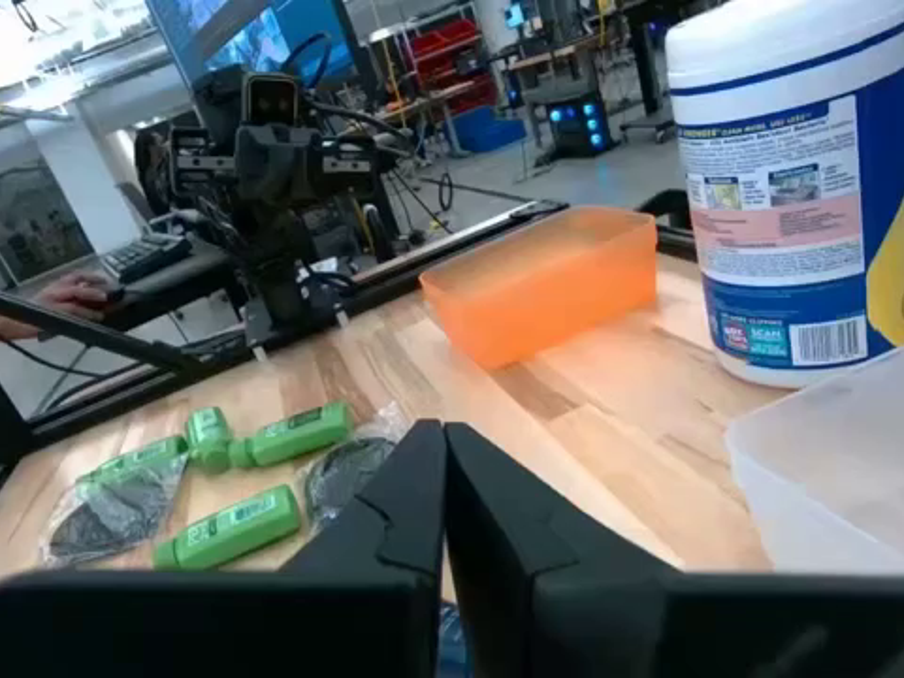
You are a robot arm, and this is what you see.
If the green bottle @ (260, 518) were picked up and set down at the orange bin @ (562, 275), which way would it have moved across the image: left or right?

Right

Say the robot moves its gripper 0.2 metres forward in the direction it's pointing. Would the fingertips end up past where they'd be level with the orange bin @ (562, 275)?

No

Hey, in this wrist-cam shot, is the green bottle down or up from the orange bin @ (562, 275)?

Down

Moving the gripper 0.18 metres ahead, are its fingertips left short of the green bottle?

Yes

